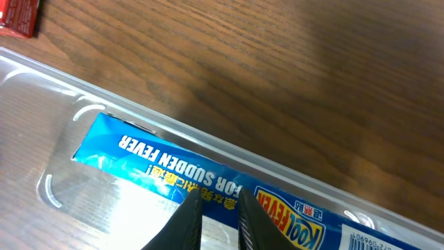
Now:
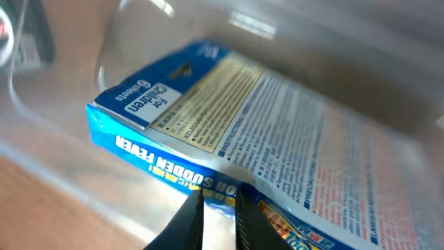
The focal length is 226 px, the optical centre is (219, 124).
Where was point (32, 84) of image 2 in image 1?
out of view
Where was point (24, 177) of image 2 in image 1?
out of view
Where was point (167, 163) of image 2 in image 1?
moved
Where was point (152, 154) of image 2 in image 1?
moved
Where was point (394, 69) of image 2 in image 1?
[307, 178]
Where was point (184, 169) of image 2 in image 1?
moved
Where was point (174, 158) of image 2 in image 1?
moved
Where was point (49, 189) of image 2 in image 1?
out of view
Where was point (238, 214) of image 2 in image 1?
on the gripper
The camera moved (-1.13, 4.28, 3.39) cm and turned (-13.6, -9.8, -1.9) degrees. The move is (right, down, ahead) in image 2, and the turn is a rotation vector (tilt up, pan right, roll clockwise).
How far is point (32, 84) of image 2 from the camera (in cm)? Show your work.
Same point in image 1: out of view, so can't triangulate
Depth by eye ~ 22.0 cm
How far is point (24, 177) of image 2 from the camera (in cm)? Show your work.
Same point in image 1: out of view, so can't triangulate
Depth by eye ~ 24.5 cm
